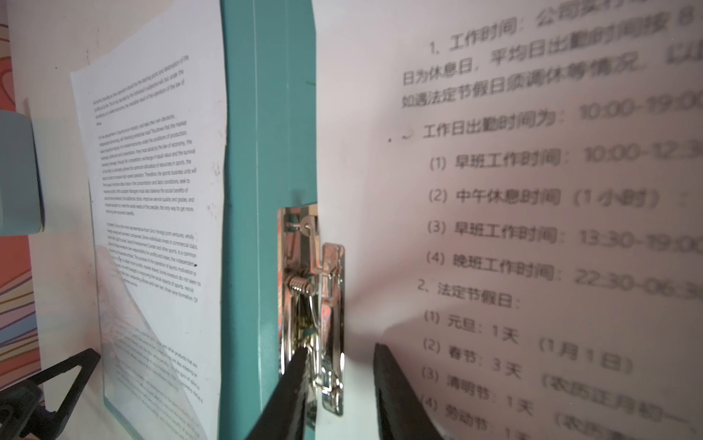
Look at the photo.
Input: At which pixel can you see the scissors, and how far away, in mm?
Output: not in the image
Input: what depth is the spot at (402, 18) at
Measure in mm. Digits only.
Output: 81
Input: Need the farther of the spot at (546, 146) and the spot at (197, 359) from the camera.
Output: spot at (197, 359)
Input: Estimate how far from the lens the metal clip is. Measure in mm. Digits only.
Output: 107
